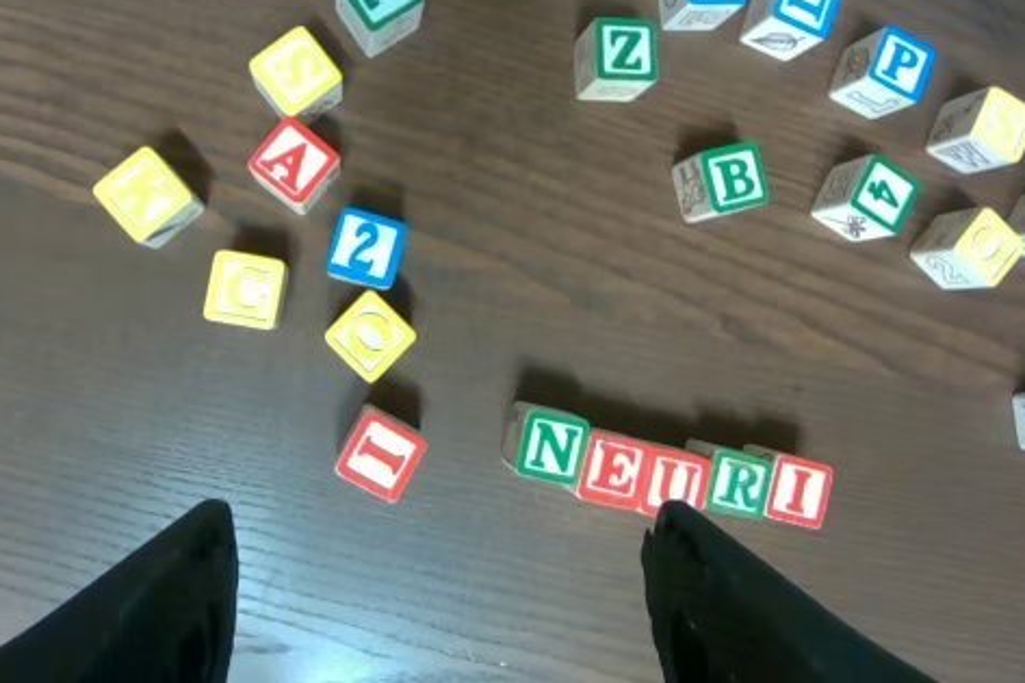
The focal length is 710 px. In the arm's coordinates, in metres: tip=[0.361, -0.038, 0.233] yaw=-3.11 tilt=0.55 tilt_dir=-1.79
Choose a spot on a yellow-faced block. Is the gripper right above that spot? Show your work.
Yellow-faced block: at (371, 337)
Going straight down, the gripper lands at: (356, 400)
Error right in the image ≈ 0.005 m
Error up in the image ≈ 0.030 m
Image right, in the arm's axes = (cos(yaw), sin(yaw)) = (cos(-3.11), sin(-3.11)) = (-1.000, -0.032)
Image up, in the arm's axes = (-sin(yaw), cos(yaw)) = (0.032, -1.000)
Move = error right × image right + error up × image up = 0.005 × (-1.000, -0.032) + 0.030 × (0.032, -1.000) = (-0.004, -0.030) m
New position = tip + move = (0.361, -0.038) + (-0.004, -0.030) = (0.357, -0.068) m
Distance to move = √((-0.004)² + (-0.030)²) = 0.030 m
Lined up (within 0.02 m)? 0.030 ≥ 0.02, so no
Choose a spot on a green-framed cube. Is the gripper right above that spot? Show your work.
Green-framed cube: at (380, 1)
Going straight down, the gripper lands at: (356, 400)
Error right in the image ≈ 0.006 m
Error up in the image ≈ 0.178 m
Image right, in the arm's axes = (cos(yaw), sin(yaw)) = (cos(-3.11), sin(-3.11)) = (-1.000, -0.032)
Image up, in the arm's axes = (-sin(yaw), cos(yaw)) = (0.032, -1.000)
Move = error right × image right + error up × image up = 0.006 × (-1.000, -0.032) + 0.178 × (0.032, -1.000) = (0.000, -0.178) m
New position = tip + move = (0.361, -0.038) + (0.000, -0.178) = (0.361, -0.216) m
Distance to move = √(0.000² + (-0.178)²) = 0.178 m
Lined up (within 0.02 m)? 0.178 ≥ 0.02, so no
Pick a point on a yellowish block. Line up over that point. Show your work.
Yellowish block: at (297, 79)
Going straight down, the gripper lands at: (356, 400)
Error right in the image ≈ -0.029 m
Error up in the image ≈ 0.141 m
Image right, in the arm's axes = (cos(yaw), sin(yaw)) = (cos(-3.11), sin(-3.11)) = (-1.000, -0.032)
Image up, in the arm's axes = (-sin(yaw), cos(yaw)) = (0.032, -1.000)
Move = error right × image right + error up × image up = -0.029 × (-1.000, -0.032) + 0.141 × (0.032, -1.000) = (0.034, -0.140) m
New position = tip + move = (0.361, -0.038) + (0.034, -0.140) = (0.395, -0.178) m
Distance to move = √(0.034² + (-0.140)²) = 0.144 m
Lined up already (within 0.02 m)? 0.144 ≥ 0.02, so no
